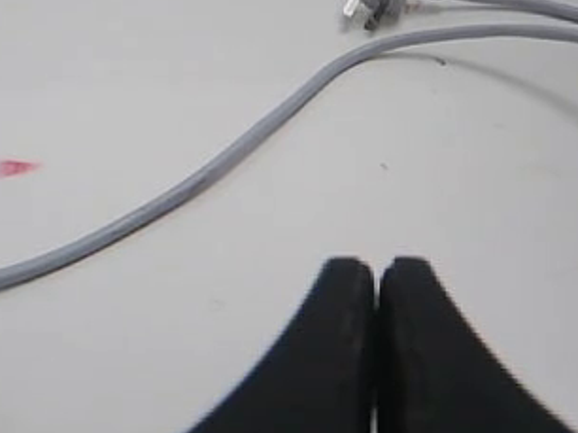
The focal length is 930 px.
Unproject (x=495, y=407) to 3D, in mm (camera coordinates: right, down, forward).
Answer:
(18, 16, 81)

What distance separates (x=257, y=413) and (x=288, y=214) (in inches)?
13.47

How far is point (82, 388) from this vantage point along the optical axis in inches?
14.11

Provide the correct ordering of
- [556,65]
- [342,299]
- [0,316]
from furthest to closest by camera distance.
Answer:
[556,65], [0,316], [342,299]

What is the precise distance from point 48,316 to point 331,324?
0.305 meters

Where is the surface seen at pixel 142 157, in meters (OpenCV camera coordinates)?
(-0.071, -0.029, 0.459)

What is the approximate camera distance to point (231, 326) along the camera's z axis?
0.376 metres

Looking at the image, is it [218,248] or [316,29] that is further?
[316,29]

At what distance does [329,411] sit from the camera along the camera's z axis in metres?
0.081

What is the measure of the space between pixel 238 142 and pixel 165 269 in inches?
3.39

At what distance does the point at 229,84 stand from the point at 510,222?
176mm

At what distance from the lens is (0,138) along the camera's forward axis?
47.5 cm

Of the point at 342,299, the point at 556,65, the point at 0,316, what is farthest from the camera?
the point at 556,65

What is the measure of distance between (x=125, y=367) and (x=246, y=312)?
5.0 centimetres

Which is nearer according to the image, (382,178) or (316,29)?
(382,178)

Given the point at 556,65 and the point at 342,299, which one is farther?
the point at 556,65

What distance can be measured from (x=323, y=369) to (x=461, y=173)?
0.361 meters

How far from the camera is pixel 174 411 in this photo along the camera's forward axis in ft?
1.143

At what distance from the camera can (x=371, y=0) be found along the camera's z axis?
54.0 cm

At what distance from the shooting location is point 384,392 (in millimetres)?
102

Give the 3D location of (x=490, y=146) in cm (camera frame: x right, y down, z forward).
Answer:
(9.9, -3.4, 45.3)

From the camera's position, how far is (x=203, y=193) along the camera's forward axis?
437 millimetres

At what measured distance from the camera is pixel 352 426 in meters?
0.080
